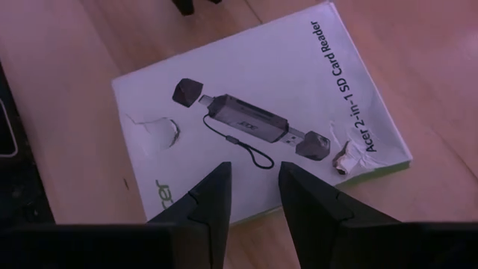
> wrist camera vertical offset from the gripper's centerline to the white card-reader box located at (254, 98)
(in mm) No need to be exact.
Up by 32 mm.
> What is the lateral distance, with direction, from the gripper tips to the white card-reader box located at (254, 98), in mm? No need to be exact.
Left by 3 mm.
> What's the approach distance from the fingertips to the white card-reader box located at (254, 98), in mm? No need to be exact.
16 mm.
